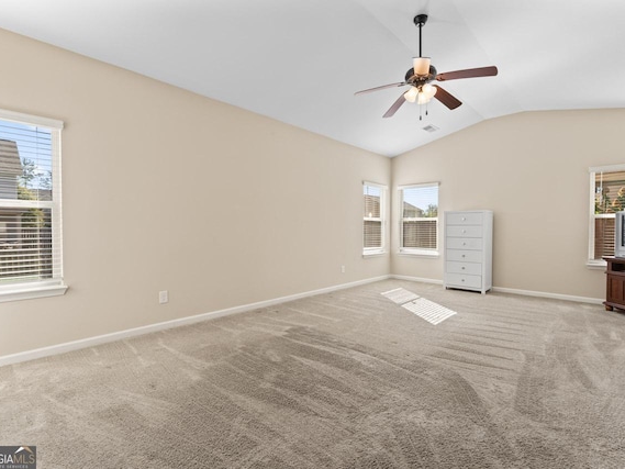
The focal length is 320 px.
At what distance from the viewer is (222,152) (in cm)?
398

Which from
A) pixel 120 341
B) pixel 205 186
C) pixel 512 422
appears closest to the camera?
pixel 512 422

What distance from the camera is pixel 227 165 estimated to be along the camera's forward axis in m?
4.04

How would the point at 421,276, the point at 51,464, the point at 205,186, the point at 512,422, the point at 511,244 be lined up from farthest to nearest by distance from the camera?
1. the point at 421,276
2. the point at 511,244
3. the point at 205,186
4. the point at 512,422
5. the point at 51,464

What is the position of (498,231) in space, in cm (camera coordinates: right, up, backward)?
(323, 6, -548)

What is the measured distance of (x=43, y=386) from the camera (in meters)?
2.30

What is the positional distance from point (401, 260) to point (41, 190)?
5.90 m

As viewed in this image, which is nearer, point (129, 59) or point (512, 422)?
point (512, 422)

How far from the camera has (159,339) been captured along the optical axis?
126 inches

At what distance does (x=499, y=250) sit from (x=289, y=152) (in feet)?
13.0

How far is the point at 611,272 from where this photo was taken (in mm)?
4145

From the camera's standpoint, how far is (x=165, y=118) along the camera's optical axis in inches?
137

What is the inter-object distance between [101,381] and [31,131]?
2.16 meters

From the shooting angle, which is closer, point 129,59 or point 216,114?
point 129,59

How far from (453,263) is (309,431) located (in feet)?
15.1

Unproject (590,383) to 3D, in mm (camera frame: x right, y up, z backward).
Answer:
(2003, -1076, -2255)

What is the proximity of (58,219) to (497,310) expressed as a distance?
5.09 meters

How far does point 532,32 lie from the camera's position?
290cm

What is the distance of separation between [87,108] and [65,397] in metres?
2.43

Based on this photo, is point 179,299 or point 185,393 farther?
point 179,299

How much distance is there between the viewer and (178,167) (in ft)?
11.7

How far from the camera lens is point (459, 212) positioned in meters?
5.49

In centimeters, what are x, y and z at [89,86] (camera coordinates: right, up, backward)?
(-205, 137, -298)
